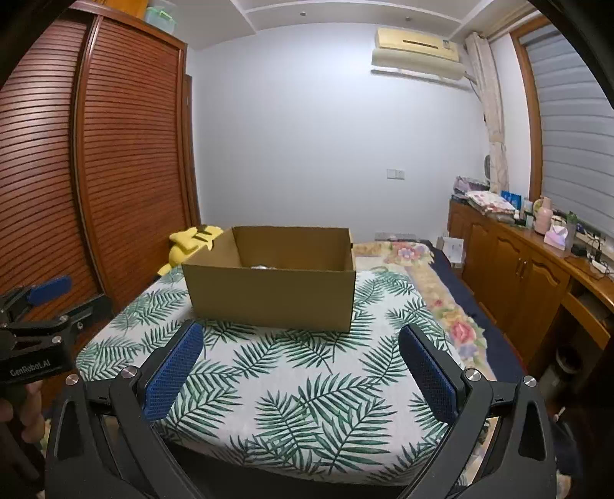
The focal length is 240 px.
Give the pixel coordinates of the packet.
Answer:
(263, 266)

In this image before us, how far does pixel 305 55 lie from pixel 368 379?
238.5 centimetres

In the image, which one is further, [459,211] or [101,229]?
[459,211]

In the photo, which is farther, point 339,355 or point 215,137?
point 215,137

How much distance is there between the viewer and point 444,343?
1.103 feet

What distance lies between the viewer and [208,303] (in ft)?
1.352

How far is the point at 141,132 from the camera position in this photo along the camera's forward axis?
31.75 inches

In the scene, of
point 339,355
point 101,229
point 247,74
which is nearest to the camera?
point 339,355

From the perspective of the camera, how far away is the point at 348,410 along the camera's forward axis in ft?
0.812

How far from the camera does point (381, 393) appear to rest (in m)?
0.268

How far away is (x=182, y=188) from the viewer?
3.970 ft

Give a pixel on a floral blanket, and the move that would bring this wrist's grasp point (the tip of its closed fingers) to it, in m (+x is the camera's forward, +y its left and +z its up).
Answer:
[434, 292], offset (0.817, -0.609, -0.137)

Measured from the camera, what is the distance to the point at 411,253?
4.324 ft

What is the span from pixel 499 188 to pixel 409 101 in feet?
3.589

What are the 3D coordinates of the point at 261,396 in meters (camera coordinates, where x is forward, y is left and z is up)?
(0.273, 0.052, -0.191)

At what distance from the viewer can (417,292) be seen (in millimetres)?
492

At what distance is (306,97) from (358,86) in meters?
0.481

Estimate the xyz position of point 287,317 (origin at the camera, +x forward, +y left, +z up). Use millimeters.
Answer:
(396, 22, -108)

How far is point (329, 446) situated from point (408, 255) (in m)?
1.283
